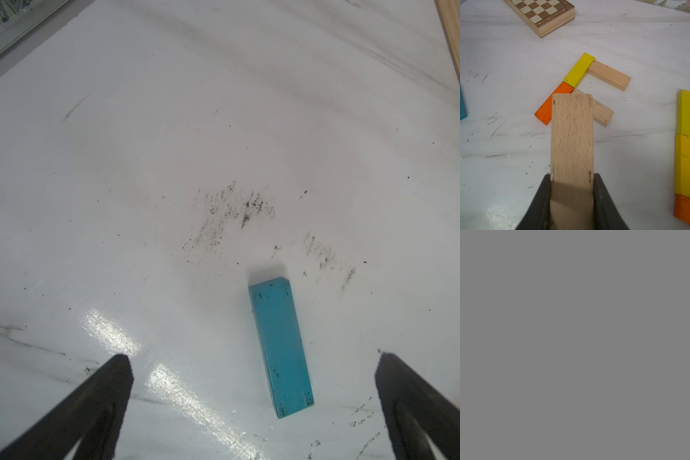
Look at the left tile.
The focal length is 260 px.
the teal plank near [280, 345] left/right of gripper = Right.
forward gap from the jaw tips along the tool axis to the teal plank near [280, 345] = 6.7 centimeters.
